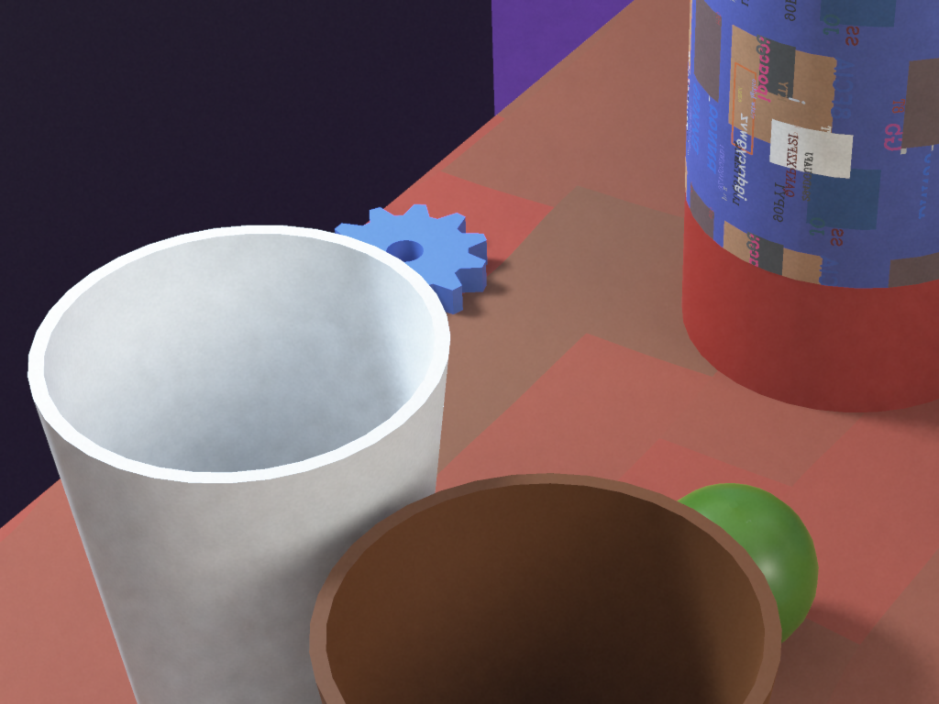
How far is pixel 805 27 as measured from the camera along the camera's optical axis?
1.815ft

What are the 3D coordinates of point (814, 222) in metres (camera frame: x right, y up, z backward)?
(0.085, 0.032, -0.584)

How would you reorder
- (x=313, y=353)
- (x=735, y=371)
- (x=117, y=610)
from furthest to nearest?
1. (x=735, y=371)
2. (x=313, y=353)
3. (x=117, y=610)

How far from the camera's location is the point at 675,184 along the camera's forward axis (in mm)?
704

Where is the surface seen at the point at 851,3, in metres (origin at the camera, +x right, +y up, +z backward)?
(0.087, 0.080, -0.545)

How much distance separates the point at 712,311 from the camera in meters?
0.625

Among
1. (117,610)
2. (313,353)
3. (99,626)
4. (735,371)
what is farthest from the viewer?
(735,371)

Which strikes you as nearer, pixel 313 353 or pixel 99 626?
pixel 313 353

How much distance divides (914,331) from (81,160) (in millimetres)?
538

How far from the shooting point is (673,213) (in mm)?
692

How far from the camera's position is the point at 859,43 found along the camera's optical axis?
0.551 metres

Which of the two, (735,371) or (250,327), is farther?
(735,371)

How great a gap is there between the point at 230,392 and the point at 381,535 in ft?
0.280

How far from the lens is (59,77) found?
1021 mm

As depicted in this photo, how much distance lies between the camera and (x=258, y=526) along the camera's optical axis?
44.5 cm

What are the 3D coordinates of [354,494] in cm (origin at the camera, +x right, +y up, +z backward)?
(-2.2, -2.7, -44.9)

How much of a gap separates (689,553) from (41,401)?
127 millimetres

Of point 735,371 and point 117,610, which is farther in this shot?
point 735,371

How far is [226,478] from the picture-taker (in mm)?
437

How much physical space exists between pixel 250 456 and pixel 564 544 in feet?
0.311

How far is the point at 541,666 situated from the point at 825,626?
104 mm

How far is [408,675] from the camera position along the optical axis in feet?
1.519

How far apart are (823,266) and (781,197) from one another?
0.021 meters
